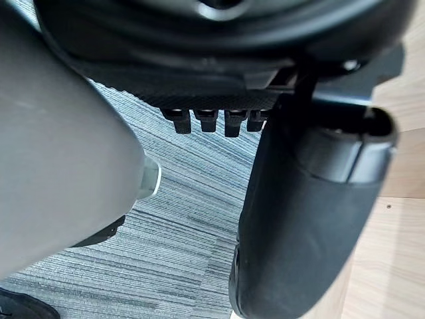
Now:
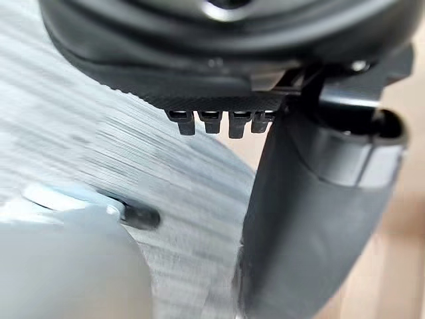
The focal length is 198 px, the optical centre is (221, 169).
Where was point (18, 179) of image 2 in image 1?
out of view
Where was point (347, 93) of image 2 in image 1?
moved
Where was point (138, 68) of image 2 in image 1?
on the gripper
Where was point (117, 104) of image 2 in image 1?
hidden
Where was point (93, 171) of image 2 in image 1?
hidden
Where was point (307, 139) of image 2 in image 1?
on the gripper
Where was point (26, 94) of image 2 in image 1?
out of view
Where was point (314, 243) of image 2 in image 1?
moved
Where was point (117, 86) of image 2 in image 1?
on the gripper
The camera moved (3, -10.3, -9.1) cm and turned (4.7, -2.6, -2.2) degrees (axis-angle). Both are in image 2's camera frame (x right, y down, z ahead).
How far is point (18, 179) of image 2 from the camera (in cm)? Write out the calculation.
Same point in image 1: out of view, so can't triangulate
Depth ~ 46.3 cm
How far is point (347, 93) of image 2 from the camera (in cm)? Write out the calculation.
Same point in image 1: it moved, so can't triangulate
Depth ~ 4.6 cm
